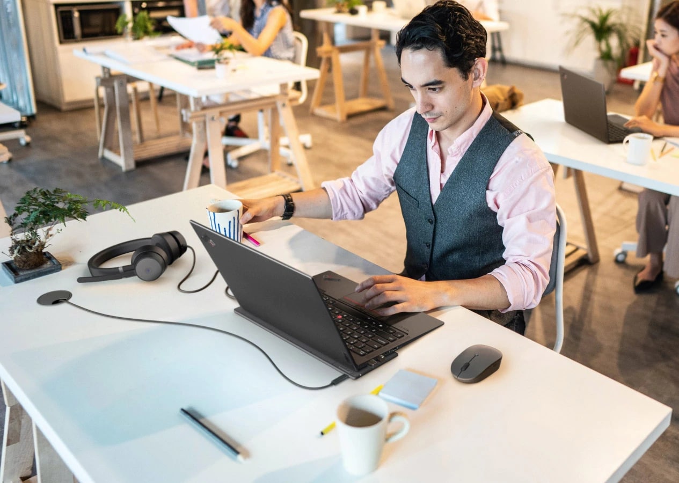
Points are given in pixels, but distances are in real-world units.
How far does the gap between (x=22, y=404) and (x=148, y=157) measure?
355cm

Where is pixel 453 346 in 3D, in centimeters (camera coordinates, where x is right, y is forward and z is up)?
(21, 126, -19)

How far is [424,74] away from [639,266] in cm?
213

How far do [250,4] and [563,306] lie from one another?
2.73 m

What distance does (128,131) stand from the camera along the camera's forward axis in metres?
4.25

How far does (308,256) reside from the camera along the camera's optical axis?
5.24 ft

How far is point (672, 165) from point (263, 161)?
277 cm

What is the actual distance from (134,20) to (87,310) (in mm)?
3515

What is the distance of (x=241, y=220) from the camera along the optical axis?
1.57 metres

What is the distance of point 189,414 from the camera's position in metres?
1.08

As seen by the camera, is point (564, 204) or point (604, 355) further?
point (564, 204)

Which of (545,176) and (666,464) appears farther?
(666,464)

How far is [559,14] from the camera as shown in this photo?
680cm

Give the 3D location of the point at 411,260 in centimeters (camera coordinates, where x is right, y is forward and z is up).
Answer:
(19, 180, -5)

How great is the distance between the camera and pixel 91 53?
3.82m

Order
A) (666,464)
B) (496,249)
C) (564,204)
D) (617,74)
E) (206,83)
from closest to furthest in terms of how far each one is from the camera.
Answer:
1. (496,249)
2. (666,464)
3. (206,83)
4. (564,204)
5. (617,74)

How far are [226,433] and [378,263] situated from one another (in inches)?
83.2

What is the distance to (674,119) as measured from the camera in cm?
296

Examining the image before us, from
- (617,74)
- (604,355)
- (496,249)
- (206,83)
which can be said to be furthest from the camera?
(617,74)

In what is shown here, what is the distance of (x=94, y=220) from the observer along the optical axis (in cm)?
176

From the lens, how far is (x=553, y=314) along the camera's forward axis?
2.76 meters

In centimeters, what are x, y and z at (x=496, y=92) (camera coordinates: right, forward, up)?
(67, 289, 64)

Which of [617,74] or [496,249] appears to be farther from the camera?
[617,74]
